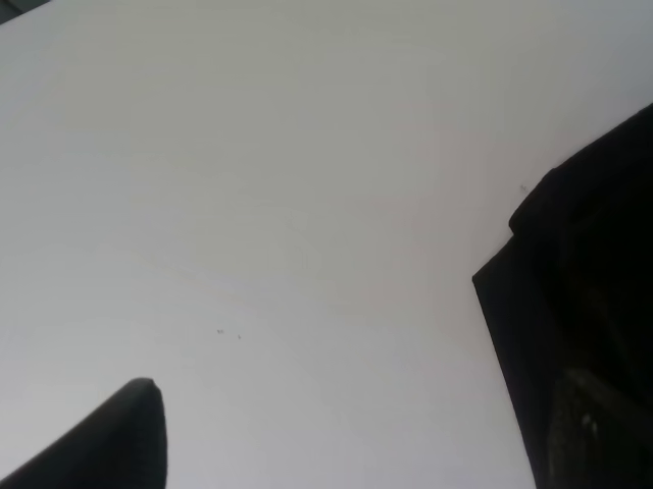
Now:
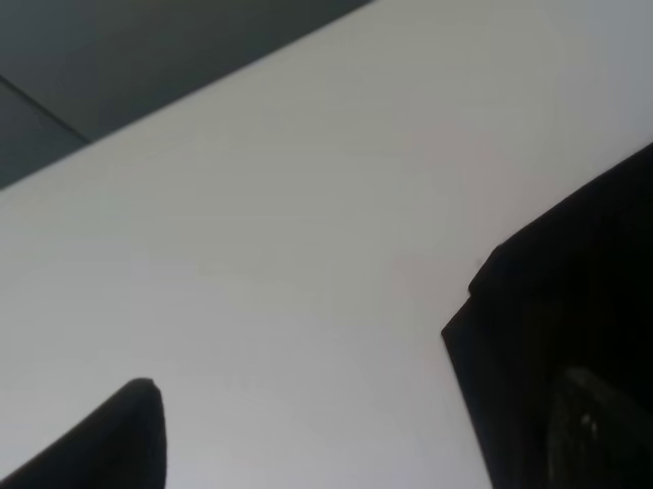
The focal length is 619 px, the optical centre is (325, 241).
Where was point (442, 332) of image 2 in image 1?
[473, 279]
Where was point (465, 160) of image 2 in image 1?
[512, 49]
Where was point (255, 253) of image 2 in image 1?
[227, 169]
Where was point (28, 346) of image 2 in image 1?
out of view
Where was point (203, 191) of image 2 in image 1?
[157, 82]
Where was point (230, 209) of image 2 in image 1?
[193, 108]
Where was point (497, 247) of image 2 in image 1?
[551, 170]
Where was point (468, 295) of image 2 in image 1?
[510, 235]
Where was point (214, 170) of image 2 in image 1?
[172, 54]
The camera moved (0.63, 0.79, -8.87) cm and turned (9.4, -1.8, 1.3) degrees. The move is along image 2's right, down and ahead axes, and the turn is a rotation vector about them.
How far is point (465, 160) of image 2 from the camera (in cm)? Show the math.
In image 1: (512, 49)
Lens distortion: small
Without the rotation = (512, 49) rotated by (-9.4, 1.8, -1.3) degrees = (523, 150)
Disparity in x = 523 - 465 = 58 px
Pixels from centre = 523 - 325 = 198 px
Depth = (focal length * move right - pixels from centre * move ahead) / disparity = (619 * 0.63 - 198 * (-8.87)) / 58 = (389.97 - (-1756.26)) / 58 = 2146.23 / 58 = 37.0 cm
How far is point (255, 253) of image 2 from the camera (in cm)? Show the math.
In image 1: (227, 169)
Lens distortion: small
Without the rotation = (227, 169) rotated by (-9.4, 1.8, -1.3) degrees = (247, 273)
Disparity in y = 273 - 253 = 20 px
Pixels from centre = 273 - 241 = 32 px
Depth = (focal length * move down - pixels from centre * move ahead) / disparity = (619 * 0.79 - 32 * (-8.87)) / 20 = (489.01 - (-283.84)) / 20 = 772.85 / 20 = 38.6 cm
